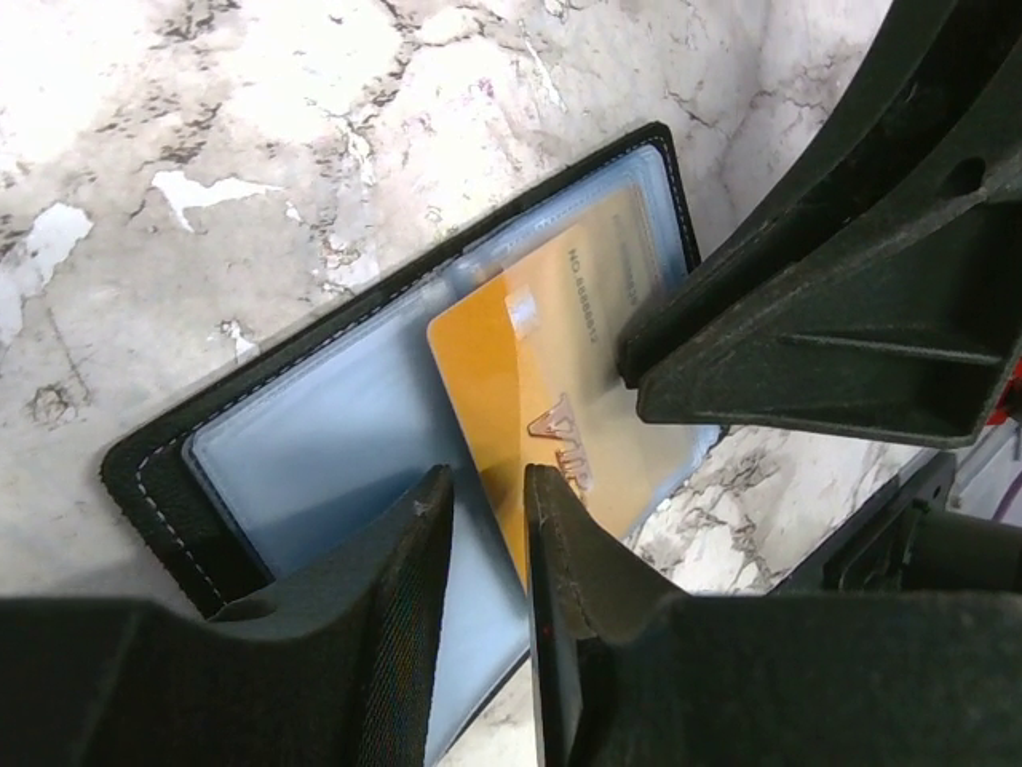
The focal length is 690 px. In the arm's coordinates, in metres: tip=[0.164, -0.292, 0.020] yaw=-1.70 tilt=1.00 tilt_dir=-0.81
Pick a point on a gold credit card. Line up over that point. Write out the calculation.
Gold credit card: pixel (526, 336)
Spot straight below the gripper: (475, 474)
Offset right in the picture ≈ 0.015 m
Offset up in the picture ≈ 0.029 m
Picture right, in the arm's axes = (cos(yaw), sin(yaw)) = (cos(-1.70), sin(-1.70)) = (-0.129, -0.992)
Picture up, in the arm's axes = (-sin(yaw), cos(yaw)) = (0.992, -0.129)
Move = offset right × picture right + offset up × picture up = 0.015 × (-0.129, -0.992) + 0.029 × (0.992, -0.129) = (0.027, -0.019) m
Target = tip + move = (0.164, -0.292) + (0.027, -0.019) = (0.191, -0.311) m
Distance to move = √(0.027² + (-0.019)²) = 0.033 m
Lined up before moving (within 0.02 m)? 0.033 ≥ 0.02, so no
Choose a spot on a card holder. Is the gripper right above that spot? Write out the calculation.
Card holder: pixel (267, 467)
Spot straight below the gripper: (475, 474)
Offset right in the picture ≈ -0.046 m
Offset up in the picture ≈ 0.009 m
Picture right, in the arm's axes = (cos(yaw), sin(yaw)) = (cos(-1.70), sin(-1.70)) = (-0.129, -0.992)
Picture up, in the arm's axes = (-sin(yaw), cos(yaw)) = (0.992, -0.129)
Move = offset right × picture right + offset up × picture up = -0.046 × (-0.129, -0.992) + 0.009 × (0.992, -0.129) = (0.015, 0.044) m
Target = tip + move = (0.164, -0.292) + (0.015, 0.044) = (0.179, -0.248) m
Distance to move = √(0.015² + 0.044²) = 0.046 m
Lined up (within 0.02 m)? 0.046 ≥ 0.02, so no
